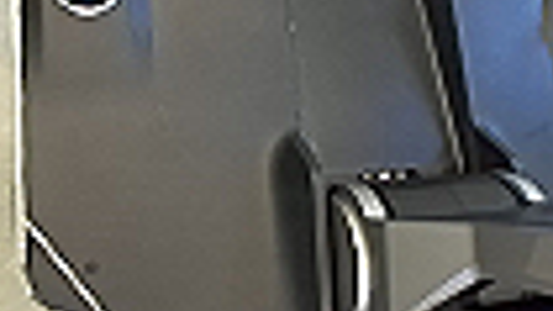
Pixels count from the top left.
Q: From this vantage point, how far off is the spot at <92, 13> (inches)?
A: about 16.5 in
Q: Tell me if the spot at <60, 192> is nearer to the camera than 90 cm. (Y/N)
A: Y
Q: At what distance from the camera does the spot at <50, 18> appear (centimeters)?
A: about 41.2 cm
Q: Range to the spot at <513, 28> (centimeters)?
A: about 53.1 cm
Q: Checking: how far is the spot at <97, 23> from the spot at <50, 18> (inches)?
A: about 1.4 in
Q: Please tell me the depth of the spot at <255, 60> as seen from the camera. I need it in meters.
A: about 0.449 m
